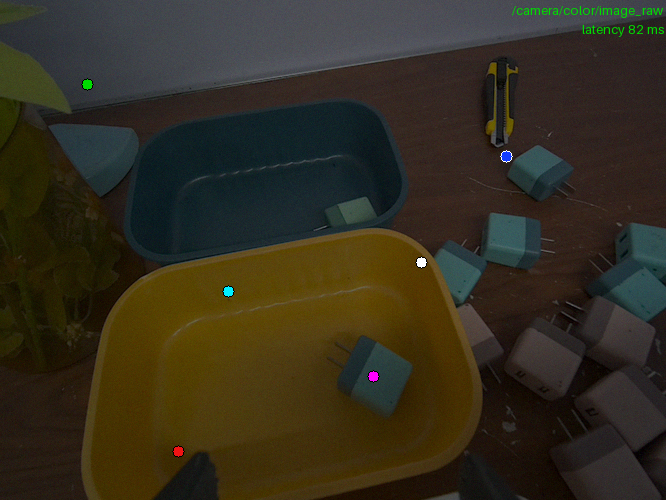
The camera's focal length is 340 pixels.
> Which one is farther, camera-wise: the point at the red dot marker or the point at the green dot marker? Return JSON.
{"value": "point at the green dot marker"}
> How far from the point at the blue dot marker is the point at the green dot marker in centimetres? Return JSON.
{"value_cm": 57.7}
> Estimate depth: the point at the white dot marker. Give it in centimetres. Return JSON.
{"value_cm": 26.6}
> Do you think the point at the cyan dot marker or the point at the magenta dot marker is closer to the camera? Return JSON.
{"value": "point at the magenta dot marker"}
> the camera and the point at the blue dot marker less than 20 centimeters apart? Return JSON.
{"value": false}
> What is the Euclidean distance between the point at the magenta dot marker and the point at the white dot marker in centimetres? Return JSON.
{"value_cm": 8.8}
